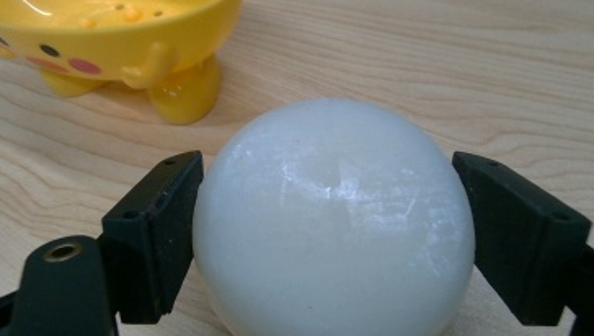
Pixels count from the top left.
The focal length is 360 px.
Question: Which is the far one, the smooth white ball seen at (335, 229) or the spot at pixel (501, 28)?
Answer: The spot at pixel (501, 28).

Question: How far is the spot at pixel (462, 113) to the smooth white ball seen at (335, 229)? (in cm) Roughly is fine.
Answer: 11 centimetres.

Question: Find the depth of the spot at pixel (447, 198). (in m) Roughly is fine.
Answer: 0.08 metres.

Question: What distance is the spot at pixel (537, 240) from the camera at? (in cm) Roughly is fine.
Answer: 7 centimetres.

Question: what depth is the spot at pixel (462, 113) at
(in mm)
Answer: 149 millimetres.

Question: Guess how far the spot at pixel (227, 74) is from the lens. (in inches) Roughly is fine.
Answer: 7 inches.

